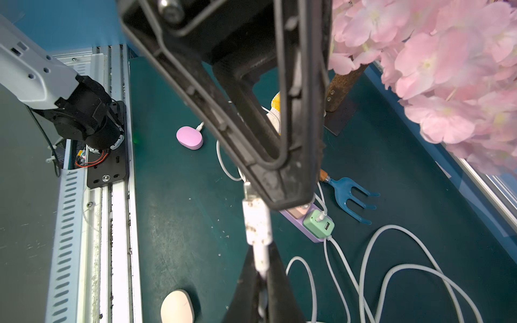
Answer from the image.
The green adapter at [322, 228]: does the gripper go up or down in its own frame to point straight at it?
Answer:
down
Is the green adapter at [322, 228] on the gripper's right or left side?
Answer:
right
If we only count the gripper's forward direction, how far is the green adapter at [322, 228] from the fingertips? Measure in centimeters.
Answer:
16.2 centimeters
